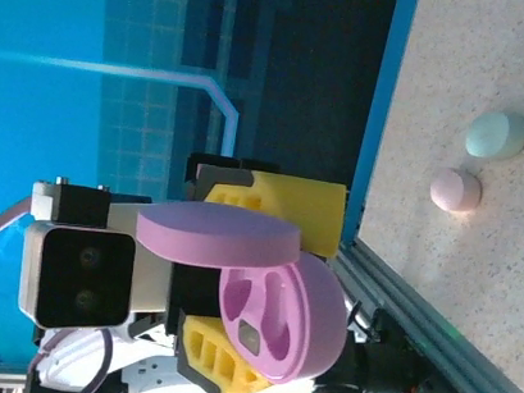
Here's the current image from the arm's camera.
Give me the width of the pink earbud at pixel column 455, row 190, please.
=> 1.9 in
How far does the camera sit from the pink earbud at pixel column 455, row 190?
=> 19.8 in
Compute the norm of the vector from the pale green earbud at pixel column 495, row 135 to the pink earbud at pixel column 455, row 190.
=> 2.7 in
